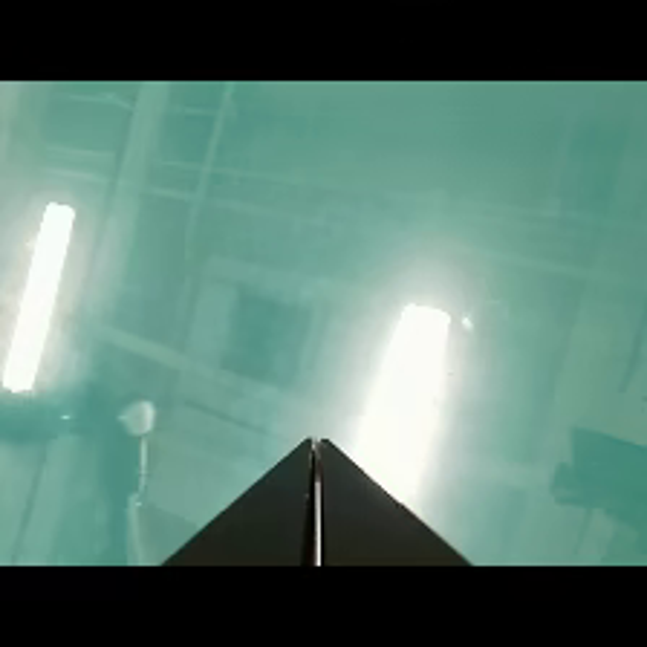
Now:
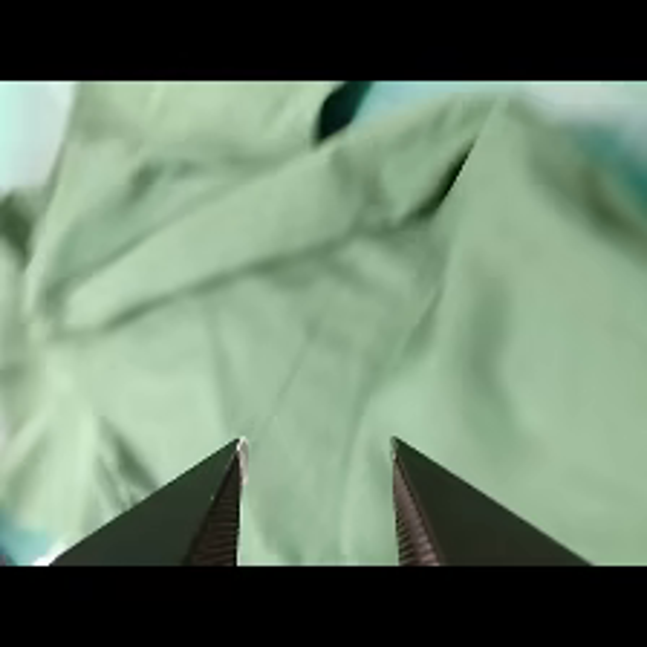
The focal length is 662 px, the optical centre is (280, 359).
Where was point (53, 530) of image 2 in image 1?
out of view
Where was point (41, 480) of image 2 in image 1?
out of view
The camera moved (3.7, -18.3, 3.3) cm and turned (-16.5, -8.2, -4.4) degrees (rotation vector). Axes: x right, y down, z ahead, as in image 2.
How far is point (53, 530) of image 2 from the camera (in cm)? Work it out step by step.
Same point in image 1: out of view, so can't triangulate
Depth ~ 57.2 cm
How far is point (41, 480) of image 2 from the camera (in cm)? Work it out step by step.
Same point in image 1: out of view, so can't triangulate
Depth ~ 57.1 cm
